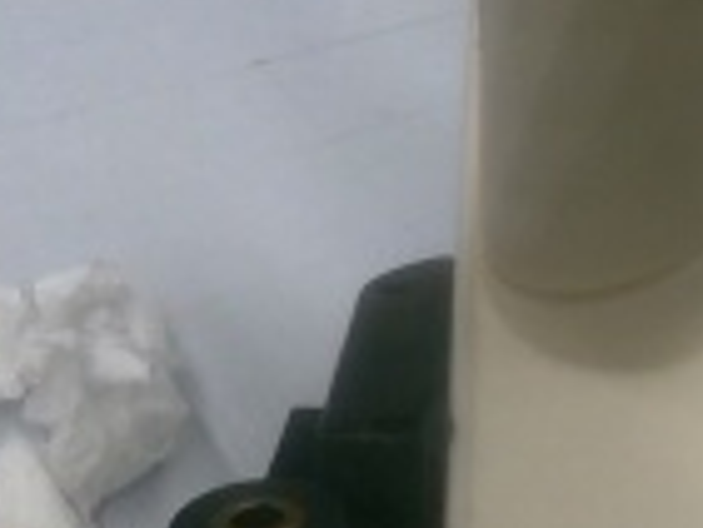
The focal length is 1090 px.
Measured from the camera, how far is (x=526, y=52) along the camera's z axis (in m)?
0.080

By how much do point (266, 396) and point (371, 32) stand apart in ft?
0.383

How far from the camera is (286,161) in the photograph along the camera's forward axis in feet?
0.773

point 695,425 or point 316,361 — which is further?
point 316,361

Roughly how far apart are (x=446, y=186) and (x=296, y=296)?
4.8cm

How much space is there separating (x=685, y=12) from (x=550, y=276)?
0.093 feet

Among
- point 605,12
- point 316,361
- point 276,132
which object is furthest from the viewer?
point 276,132

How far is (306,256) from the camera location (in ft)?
0.711

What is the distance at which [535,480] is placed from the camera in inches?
3.25

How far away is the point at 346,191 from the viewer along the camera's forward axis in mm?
232

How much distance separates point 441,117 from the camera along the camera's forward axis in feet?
0.836

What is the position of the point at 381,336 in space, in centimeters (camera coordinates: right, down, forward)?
(0.3, 0.6, 9.3)

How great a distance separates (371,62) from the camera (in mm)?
265

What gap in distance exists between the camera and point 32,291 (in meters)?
0.202

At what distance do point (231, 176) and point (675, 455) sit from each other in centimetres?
15.9

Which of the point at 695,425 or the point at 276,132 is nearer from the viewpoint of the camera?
the point at 695,425

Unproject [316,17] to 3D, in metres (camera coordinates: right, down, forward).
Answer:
(-0.007, -0.061, 0.275)
